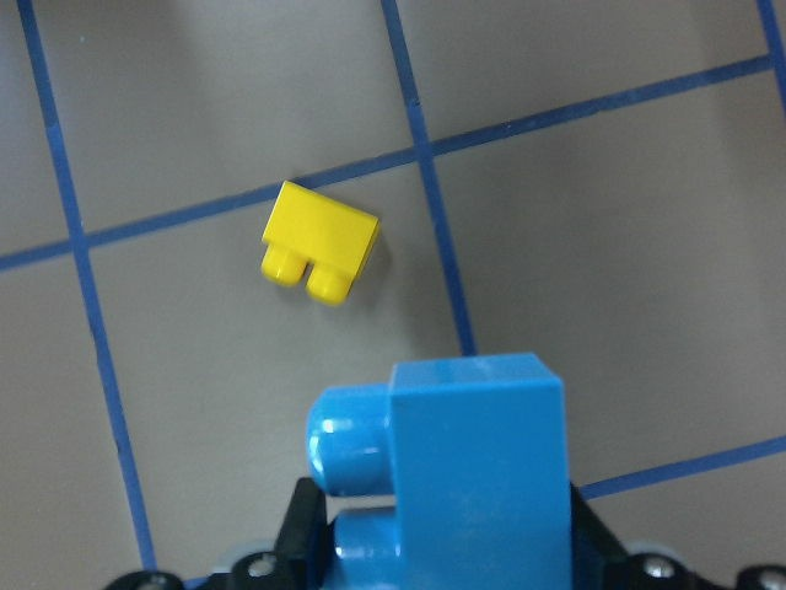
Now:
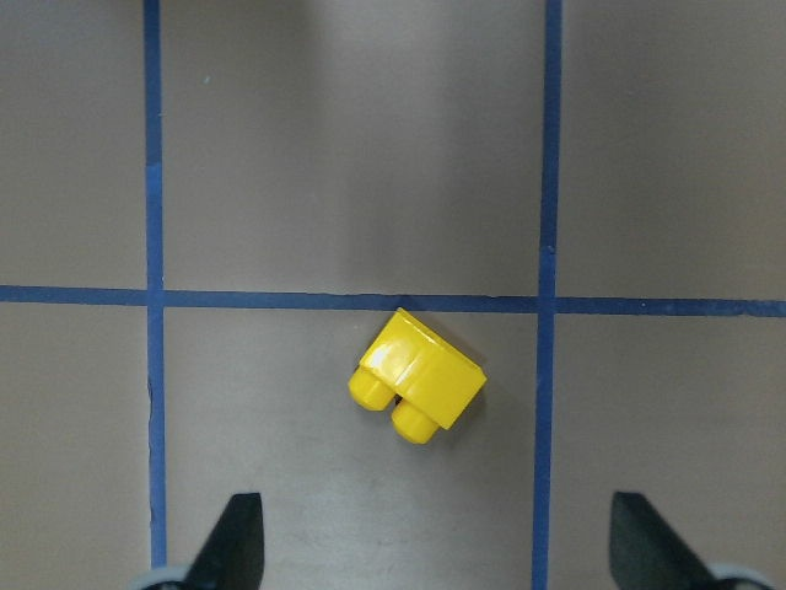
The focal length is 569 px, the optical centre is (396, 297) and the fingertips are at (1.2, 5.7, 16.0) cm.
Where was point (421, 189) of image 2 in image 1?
[286, 80]
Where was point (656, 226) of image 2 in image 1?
[500, 54]
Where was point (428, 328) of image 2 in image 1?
[317, 193]
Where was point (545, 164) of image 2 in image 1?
[390, 29]
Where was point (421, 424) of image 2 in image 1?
[333, 283]
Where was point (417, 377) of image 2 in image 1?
[317, 236]
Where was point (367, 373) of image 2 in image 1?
[273, 246]
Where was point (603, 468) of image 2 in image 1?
[514, 290]
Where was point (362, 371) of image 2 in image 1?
[270, 248]
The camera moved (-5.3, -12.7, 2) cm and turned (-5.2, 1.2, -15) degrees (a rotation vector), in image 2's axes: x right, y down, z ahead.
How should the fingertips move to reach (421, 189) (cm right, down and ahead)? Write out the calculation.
In image 1: (286, 80)
Lens distortion: small
Without the rotation = (286, 80) rotated by (5.2, -1.2, 15) degrees = (338, -6)
Disparity in y = -6 - 189 = -195 px
Pixels from centre = -6 - 297 = -303 px
Depth = (focal length * move down - pixels from centre * move ahead) / disparity = (569 * (-12.7) - (-303) * 2) / (-195) = (-7226.3 - (-606)) / (-195) = -6620.3 / (-195) = 34.0 cm
Right of the camera = (x - centre x) * depth / focal length = (421 - 396) * 34.0 / 569 = 1.5 cm
Down from the camera = (y - centre y) * depth / focal length = (189 - 297) * 34.0 / 569 = -6.5 cm
Offset = (right, down, depth) - fingertips = (1.5, -6.5, 34.0) - (1.2, 5.7, 16.0) = (0.3, -12.2, 18.0) cm
Between the fingers? no
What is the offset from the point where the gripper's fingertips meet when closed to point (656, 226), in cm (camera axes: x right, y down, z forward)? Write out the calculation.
In image 1: (500, 54)
Lens distortion: small
Without the rotation = (500, 54) rotated by (5.2, -1.2, 15) degrees = (560, 28)
Disparity in y = 28 - 226 = -198 px
Pixels from centre = 28 - 297 = -269 px
Depth = (focal length * move down - pixels from centre * move ahead) / disparity = (569 * (-12.7) - (-269) * 2) / (-198) = (-7226.3 - (-538)) / (-198) = -6688.3 / (-198) = 33.8 cm
Right of the camera = (x - centre x) * depth / focal length = (656 - 396) * 33.8 / 569 = 15.4 cm
Down from the camera = (y - centre y) * depth / focal length = (226 - 297) * 33.8 / 569 = -4.2 cm
Offset = (right, down, depth) - fingertips = (15.4, -4.2, 33.8) - (1.2, 5.7, 16.0) = (14.2, -9.9, 17.8) cm
Between the fingers? no
